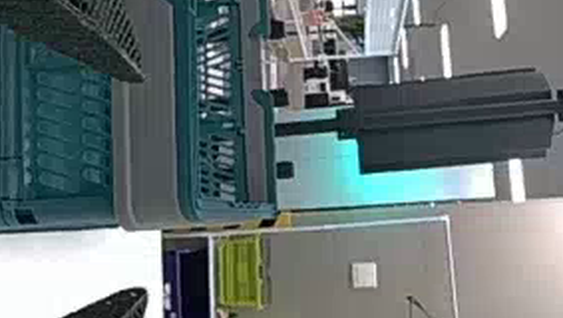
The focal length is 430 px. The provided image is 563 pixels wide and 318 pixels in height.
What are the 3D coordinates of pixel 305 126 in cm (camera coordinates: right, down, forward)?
(8.9, -11.6, 156.4)

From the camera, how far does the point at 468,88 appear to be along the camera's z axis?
1.53 m

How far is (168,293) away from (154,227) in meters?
1.65

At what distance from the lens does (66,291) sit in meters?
0.55

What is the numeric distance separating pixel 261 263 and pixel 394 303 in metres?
0.71

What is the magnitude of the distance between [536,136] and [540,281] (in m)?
0.90

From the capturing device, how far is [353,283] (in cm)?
216.1

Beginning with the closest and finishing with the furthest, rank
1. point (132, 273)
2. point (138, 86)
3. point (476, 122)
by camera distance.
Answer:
point (138, 86) < point (132, 273) < point (476, 122)

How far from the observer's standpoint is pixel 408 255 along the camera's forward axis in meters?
2.13

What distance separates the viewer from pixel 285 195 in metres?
2.34

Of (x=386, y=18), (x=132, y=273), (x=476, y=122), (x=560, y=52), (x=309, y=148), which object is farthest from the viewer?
(x=560, y=52)

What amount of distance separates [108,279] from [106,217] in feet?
1.18

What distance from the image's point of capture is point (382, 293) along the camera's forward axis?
2.13m

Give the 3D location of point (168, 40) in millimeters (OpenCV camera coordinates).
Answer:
(-81, -84, 322)

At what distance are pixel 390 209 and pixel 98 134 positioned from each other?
2015 millimetres

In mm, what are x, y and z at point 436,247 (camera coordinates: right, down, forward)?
(787, 449, 2112)

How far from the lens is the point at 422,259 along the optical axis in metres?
2.12

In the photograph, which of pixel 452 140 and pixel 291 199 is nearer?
pixel 452 140

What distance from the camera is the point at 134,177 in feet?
1.03

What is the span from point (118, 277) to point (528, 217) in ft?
6.64

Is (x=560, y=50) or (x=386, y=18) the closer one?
(x=386, y=18)

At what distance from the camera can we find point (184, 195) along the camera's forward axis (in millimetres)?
307

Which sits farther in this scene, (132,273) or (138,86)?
(132,273)
